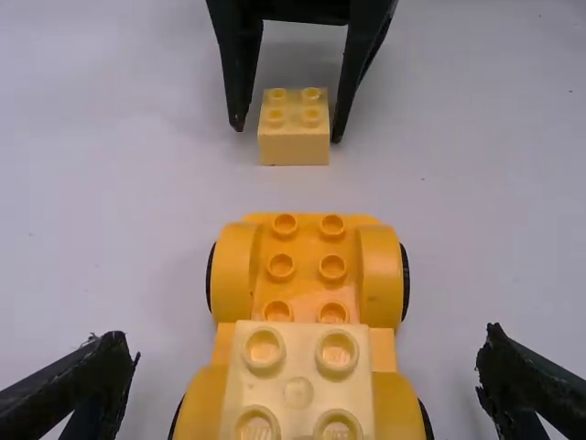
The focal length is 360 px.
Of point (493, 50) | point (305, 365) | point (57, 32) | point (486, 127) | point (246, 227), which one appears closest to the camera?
point (305, 365)

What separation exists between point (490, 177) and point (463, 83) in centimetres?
7.6

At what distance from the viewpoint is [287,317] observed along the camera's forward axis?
0.103 metres

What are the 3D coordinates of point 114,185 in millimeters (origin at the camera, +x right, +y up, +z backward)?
(-88, 18, -167)

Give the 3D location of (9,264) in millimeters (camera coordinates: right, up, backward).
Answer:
(-117, -16, -143)

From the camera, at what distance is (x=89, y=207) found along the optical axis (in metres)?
0.160

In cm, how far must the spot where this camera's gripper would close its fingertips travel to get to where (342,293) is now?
2.2

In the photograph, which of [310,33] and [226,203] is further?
[310,33]

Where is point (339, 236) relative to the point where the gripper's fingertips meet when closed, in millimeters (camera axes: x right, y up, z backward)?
(12, 30, -24)

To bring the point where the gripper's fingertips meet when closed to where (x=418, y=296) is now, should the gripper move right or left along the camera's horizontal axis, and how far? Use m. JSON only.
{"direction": "right", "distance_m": 0.042}

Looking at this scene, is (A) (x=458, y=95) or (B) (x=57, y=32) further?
(B) (x=57, y=32)

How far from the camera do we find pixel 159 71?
227 mm

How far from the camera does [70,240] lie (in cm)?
14.9

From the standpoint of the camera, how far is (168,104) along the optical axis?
205 mm

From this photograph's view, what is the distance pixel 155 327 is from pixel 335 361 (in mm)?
75

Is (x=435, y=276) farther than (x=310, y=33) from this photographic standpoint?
No

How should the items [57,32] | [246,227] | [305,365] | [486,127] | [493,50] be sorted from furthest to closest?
[57,32] > [493,50] > [486,127] > [246,227] > [305,365]

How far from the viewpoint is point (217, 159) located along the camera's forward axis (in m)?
0.176

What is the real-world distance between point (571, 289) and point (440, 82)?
0.443 feet

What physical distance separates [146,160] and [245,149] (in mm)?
49

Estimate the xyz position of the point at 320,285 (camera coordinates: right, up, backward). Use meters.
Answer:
(0.006, -0.019, -0.110)

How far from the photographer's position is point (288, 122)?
0.161 meters

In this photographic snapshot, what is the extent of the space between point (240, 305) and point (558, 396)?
76mm

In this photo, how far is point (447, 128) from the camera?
0.607ft

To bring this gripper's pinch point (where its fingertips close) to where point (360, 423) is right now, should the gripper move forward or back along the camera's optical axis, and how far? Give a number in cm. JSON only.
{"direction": "back", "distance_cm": 2.3}

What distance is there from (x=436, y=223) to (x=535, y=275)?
40 millimetres

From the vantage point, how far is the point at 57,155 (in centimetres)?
18.1
